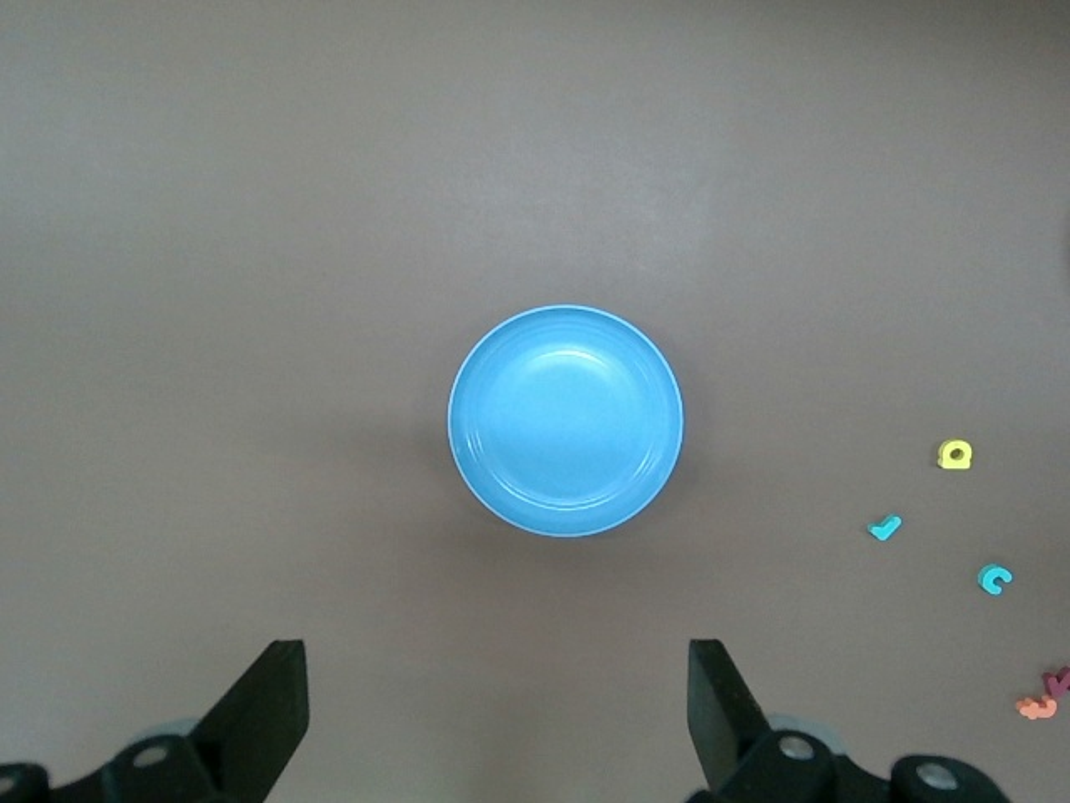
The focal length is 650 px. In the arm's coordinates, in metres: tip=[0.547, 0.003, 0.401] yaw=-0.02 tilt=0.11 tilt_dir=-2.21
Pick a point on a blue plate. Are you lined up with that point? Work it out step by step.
Blue plate: pixel (567, 422)
Spot straight below the gripper: (558, 397)
Gap right in the image ~ 0.008 m
Gap up in the image ~ -0.021 m
Image right, in the arm's axes = (cos(yaw), sin(yaw)) = (cos(-0.02), sin(-0.02)) = (1.000, -0.020)
Image up, in the arm's axes = (-sin(yaw), cos(yaw)) = (0.020, 1.000)
Move = gap right * image right + gap up * image up = 0.008 * (1.000, -0.020) + (-0.021) * (0.020, 1.000) = (0.008, -0.021) m
New position = tip + move = (0.547, 0.003) + (0.008, -0.021) = (0.555, -0.018) m
Length of the move = sqrt(0.008**2 + (-0.021)**2) = 0.022 m
Lined up (within 0.02 m)? 0.022 >= 0.02, so no
